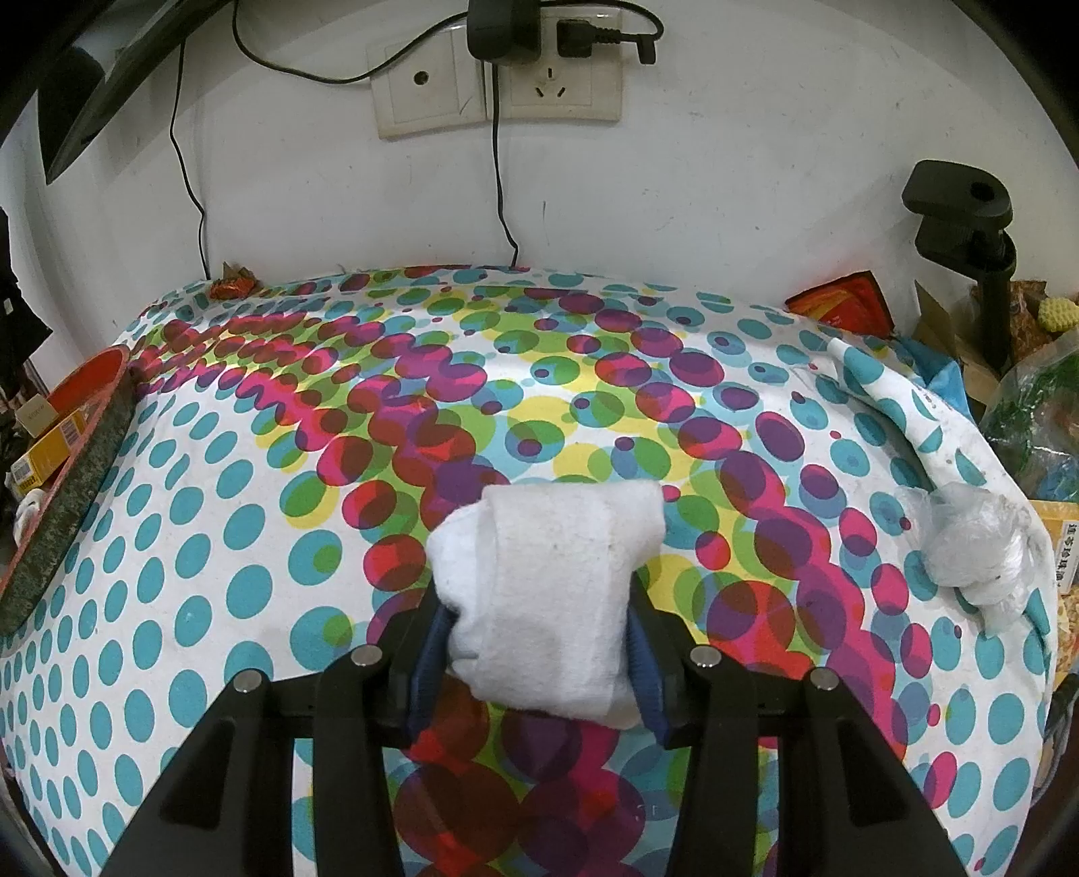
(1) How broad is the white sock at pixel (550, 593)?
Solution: About 4.7 cm
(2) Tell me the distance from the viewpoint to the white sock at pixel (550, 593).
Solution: About 9.2 cm
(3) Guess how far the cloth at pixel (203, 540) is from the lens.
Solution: About 14.8 cm
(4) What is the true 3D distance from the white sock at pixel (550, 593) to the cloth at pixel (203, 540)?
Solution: About 16.9 cm
